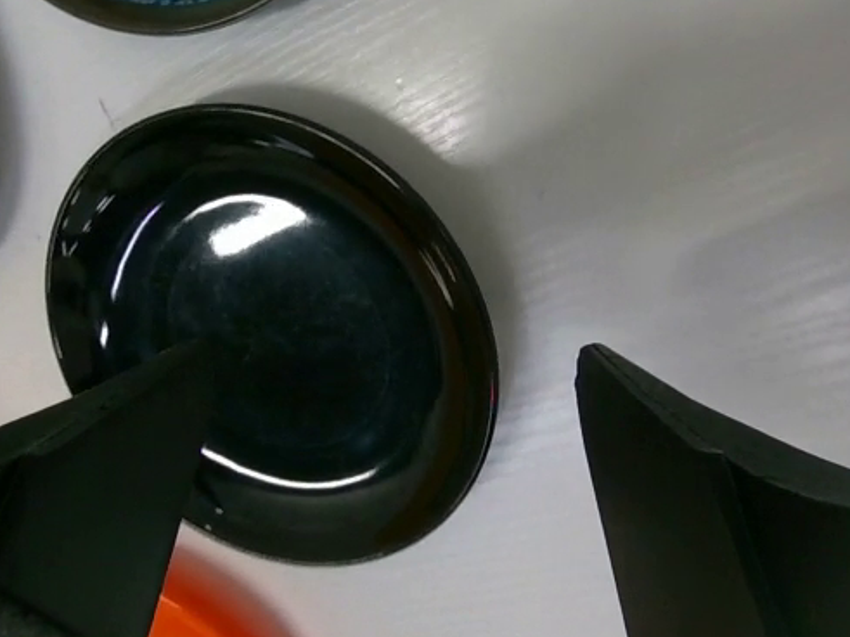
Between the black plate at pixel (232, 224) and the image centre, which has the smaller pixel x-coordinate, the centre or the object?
The object
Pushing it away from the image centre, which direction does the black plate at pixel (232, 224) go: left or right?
Left
